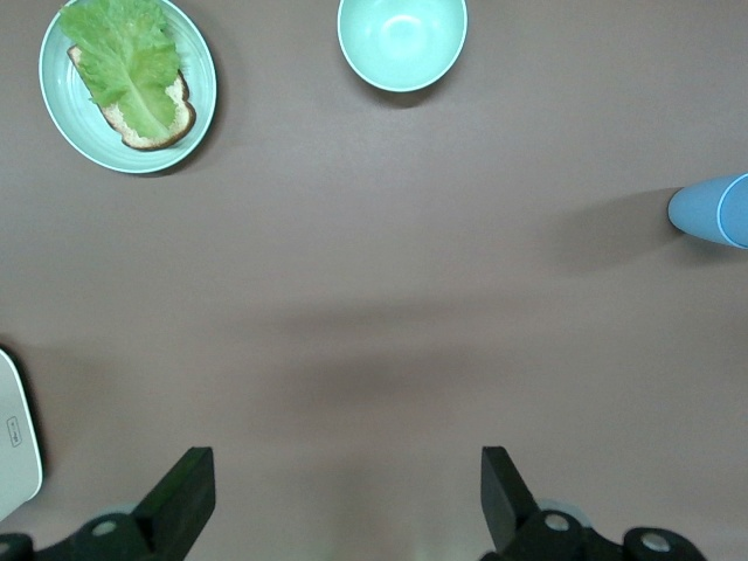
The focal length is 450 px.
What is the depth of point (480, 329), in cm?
58.3
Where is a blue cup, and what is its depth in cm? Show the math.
Location: (707, 209)
Opposite edges: (708, 180), (708, 240)
Size in pixels = 240 - 180 = 60 px
Actual size ≈ 6.5 cm
Distance from the camera = focal length × actual size / size in pixels = 450 × 6.5 / 60 = 48.8 cm
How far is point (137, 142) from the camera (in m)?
0.523
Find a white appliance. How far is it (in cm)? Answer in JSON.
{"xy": [19, 447], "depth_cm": 58.7}
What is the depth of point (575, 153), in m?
0.542
